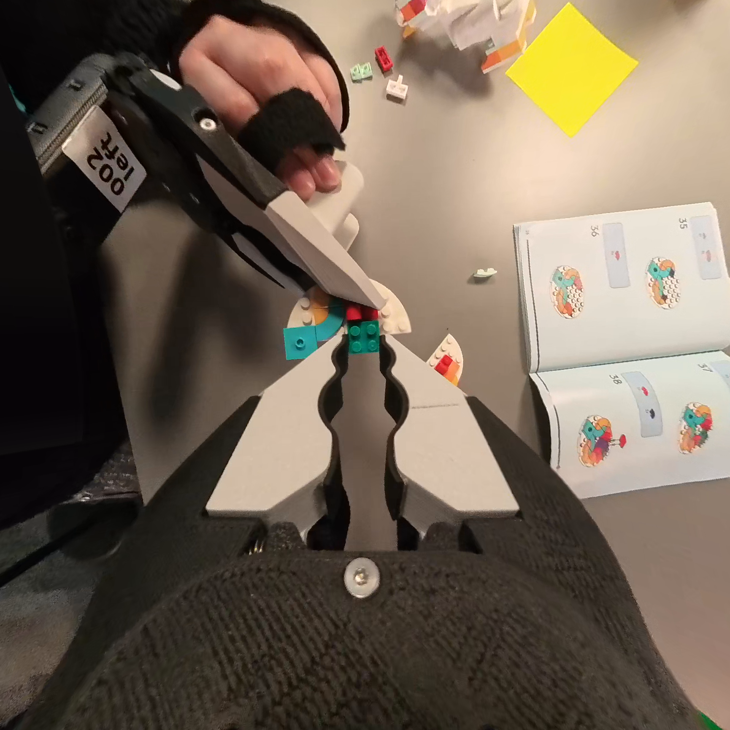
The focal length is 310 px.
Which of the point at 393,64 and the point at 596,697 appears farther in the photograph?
the point at 393,64

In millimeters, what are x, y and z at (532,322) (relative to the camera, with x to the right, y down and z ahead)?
(140, -36, 257)

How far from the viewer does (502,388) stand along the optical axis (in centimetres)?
26.4

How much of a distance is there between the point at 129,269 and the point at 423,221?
0.246 m

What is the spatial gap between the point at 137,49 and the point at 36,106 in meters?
0.072

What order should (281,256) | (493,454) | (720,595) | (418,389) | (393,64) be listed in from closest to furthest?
(493,454), (418,389), (281,256), (393,64), (720,595)

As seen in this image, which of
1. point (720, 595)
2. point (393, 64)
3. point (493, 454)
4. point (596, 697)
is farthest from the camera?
point (720, 595)

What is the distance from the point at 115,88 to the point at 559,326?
12.25 inches

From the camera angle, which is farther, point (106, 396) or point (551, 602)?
point (106, 396)

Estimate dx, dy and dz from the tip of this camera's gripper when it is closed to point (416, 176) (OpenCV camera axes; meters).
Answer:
(0.044, -0.143, 0.102)

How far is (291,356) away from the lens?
0.507 ft

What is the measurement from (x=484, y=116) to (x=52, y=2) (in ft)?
0.947

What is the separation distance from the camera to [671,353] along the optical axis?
26.2cm

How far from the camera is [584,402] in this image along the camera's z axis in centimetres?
24.5

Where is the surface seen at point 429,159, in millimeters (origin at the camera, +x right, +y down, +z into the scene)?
(53, -171, 255)

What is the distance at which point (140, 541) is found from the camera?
59mm

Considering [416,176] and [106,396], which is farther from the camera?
[106,396]

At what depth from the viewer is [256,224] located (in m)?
0.143

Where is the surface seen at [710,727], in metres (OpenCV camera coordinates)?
(0.234, 0.246, 0.208)

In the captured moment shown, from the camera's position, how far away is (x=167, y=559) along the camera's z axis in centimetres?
5.6

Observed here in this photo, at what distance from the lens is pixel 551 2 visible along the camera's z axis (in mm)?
253

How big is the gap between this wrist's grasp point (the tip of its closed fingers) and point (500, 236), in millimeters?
183

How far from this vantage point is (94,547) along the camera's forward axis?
88.5 centimetres

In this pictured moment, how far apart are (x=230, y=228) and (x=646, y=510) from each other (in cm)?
39.9

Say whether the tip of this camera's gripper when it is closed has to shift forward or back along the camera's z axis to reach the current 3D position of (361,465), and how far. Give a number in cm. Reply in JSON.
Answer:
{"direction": "forward", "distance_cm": 10.9}

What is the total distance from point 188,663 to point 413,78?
35.2 cm

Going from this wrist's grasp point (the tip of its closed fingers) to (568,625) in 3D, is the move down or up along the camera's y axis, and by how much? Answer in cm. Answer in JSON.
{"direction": "down", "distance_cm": 5.2}
